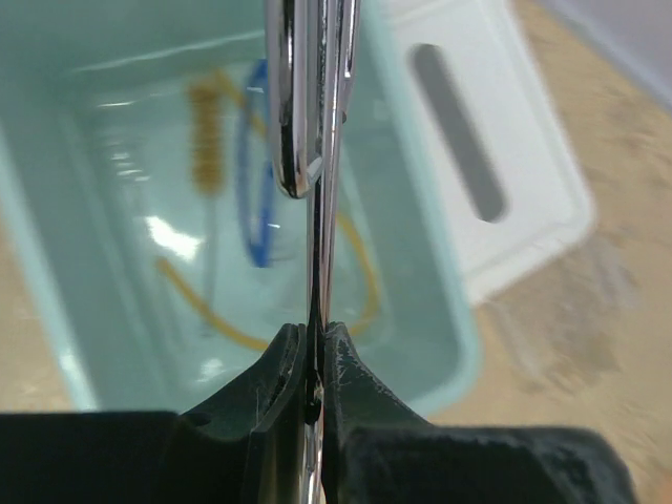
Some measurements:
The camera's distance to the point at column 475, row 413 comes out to 42.6 cm.
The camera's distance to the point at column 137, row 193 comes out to 35.1 cm.
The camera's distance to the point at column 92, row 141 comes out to 33.1 cm.
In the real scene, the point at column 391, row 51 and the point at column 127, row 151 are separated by 21.7 cm, point to point.
